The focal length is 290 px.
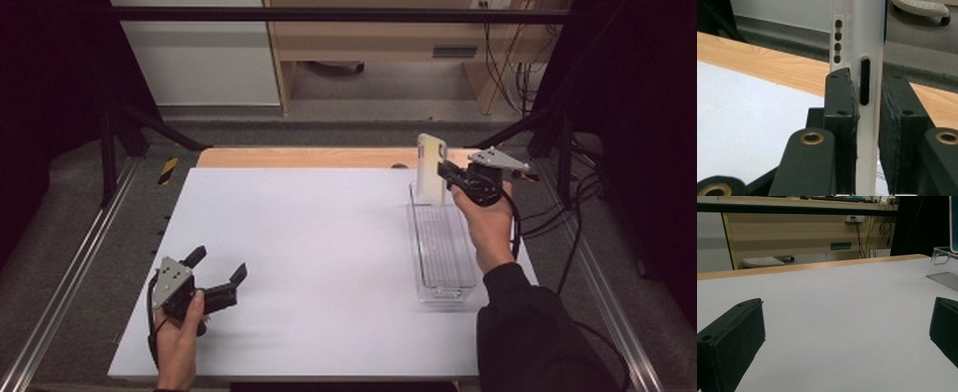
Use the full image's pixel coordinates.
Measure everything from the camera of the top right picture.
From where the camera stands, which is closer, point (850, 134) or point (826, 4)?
point (850, 134)

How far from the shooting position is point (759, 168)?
0.980 feet

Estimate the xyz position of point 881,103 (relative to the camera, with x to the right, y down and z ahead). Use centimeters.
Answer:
(1.8, 0.2, 9.6)

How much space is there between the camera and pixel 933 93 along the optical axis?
1.281ft

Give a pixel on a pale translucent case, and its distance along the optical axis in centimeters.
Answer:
[860, 16], 8.7 centimeters

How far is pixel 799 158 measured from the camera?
65 millimetres

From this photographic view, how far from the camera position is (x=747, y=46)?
1.706 ft

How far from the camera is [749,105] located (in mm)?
371

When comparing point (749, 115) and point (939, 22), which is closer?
point (749, 115)

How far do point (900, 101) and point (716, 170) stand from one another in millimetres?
265

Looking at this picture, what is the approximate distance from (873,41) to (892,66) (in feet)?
4.66

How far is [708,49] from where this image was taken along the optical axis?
525 mm

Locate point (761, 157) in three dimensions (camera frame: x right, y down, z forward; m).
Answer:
(-0.069, 0.061, 0.310)

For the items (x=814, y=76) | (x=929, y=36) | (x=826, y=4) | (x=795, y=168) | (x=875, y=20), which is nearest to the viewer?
(x=795, y=168)

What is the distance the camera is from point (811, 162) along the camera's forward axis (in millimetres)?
64

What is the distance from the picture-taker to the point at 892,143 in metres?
0.08

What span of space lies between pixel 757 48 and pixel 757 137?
0.23 m

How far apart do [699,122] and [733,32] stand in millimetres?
1292
